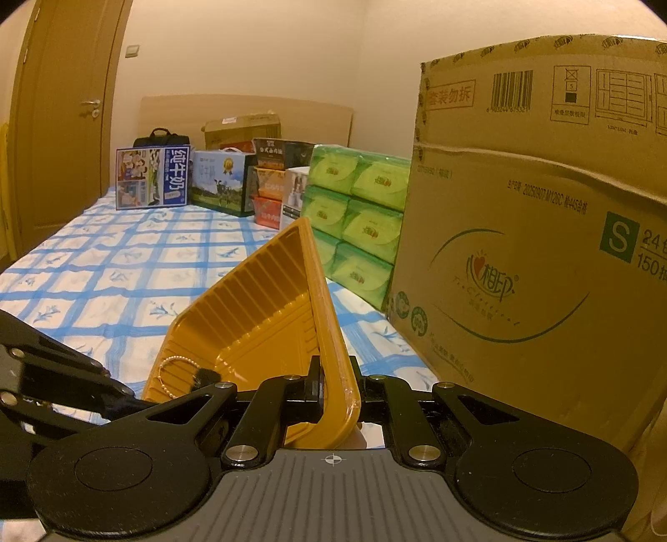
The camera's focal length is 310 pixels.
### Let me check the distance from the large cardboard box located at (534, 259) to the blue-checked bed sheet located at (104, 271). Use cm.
roughly 67.9 cm

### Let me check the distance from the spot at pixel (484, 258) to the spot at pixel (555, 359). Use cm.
roughly 12.4 cm

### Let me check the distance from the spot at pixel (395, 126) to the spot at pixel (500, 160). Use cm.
roughly 139.8 cm

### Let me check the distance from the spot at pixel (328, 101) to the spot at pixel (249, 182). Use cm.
roughly 123.0 cm

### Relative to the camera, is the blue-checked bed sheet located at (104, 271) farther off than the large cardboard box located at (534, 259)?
yes

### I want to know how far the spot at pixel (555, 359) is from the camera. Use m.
0.205 m from the camera.

